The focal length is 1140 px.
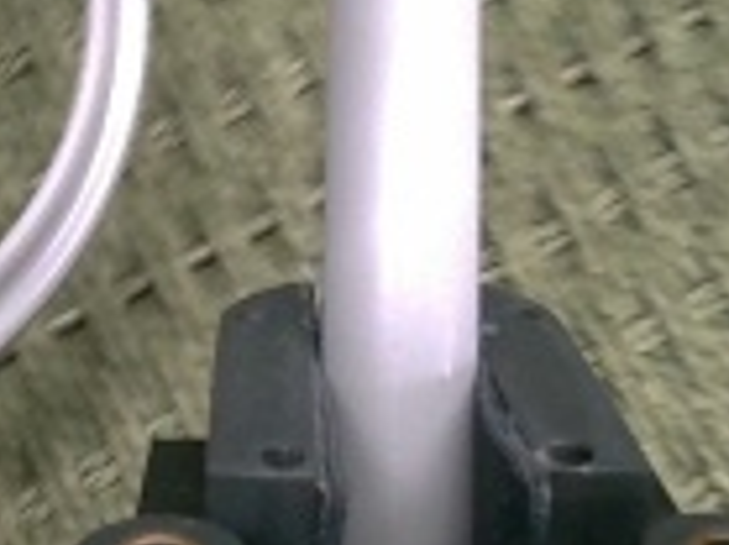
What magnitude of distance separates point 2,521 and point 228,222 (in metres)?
0.062

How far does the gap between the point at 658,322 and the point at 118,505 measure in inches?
3.76

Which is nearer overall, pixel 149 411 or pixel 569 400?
pixel 569 400

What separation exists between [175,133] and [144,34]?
18 mm

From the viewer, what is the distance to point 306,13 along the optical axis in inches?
8.11

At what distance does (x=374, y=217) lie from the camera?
0.307 ft

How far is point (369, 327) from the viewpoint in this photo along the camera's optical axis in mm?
93

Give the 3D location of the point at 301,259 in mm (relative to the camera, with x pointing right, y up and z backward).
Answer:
(-11, 2, -194)

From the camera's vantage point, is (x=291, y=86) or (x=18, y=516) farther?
(x=291, y=86)

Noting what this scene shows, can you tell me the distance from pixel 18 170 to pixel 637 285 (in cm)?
10.8

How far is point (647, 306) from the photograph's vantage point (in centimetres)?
19.9

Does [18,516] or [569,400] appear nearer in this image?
[569,400]

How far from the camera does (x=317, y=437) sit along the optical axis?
84 millimetres

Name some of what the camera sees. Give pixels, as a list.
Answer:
- grey hanger [401,2]

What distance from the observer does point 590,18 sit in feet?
0.698

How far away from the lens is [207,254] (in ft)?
0.629

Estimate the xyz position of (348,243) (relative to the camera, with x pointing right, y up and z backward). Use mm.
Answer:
(-2, 2, -95)

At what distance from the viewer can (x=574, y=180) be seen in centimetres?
20.3
